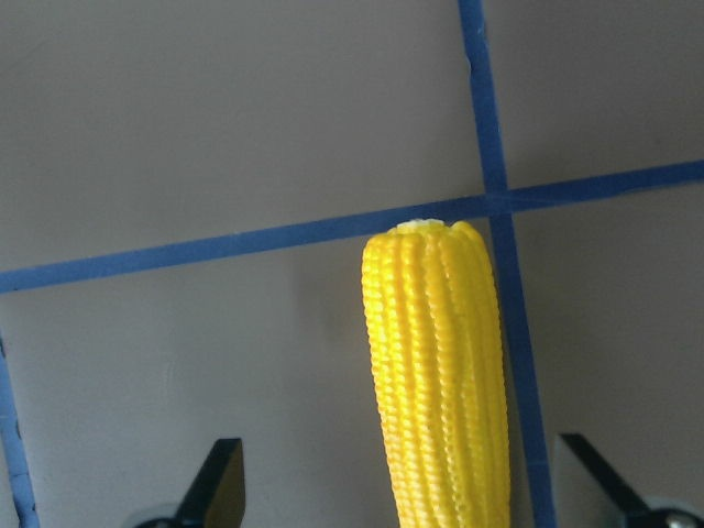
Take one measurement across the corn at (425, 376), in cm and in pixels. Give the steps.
Real span ≈ 4.9 cm
Endpoints: (375, 382), (502, 369)
Span in pixels = sqrt((502 - 375)^2 + (382 - 369)^2) = 128 px
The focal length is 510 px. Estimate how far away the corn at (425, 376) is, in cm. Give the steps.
Depth = focal length * real span / span in pixels = 510 * 4.9 / 128 = 19.5 cm
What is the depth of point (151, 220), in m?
0.229
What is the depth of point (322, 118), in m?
0.221
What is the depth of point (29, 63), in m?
0.226
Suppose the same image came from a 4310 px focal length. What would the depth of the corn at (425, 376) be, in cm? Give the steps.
Depth = focal length * real span / span in pixels = 4310 * 4.9 / 128 = 165.0 cm
